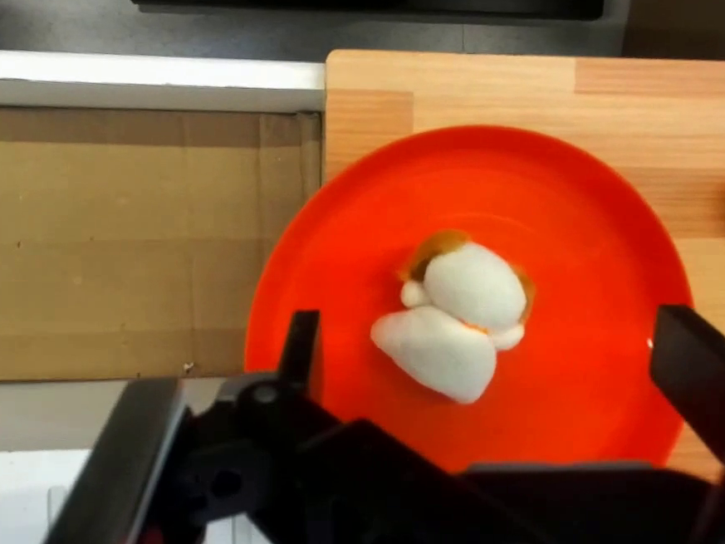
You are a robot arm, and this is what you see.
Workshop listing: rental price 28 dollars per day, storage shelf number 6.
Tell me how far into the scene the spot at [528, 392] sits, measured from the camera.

~27.4 cm

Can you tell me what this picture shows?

A small white and brown plush toy lies on a round orange-red plate on a wooden board, next to a cardboard surface with white edges, with black gripper parts in the foreground.

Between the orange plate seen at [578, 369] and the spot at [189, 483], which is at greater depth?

the orange plate seen at [578, 369]

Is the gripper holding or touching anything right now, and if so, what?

It doesn't appear to be holding anything

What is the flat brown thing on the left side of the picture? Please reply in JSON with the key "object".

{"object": "cardboard"}

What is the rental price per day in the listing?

The rental price is 28 dollars per day.

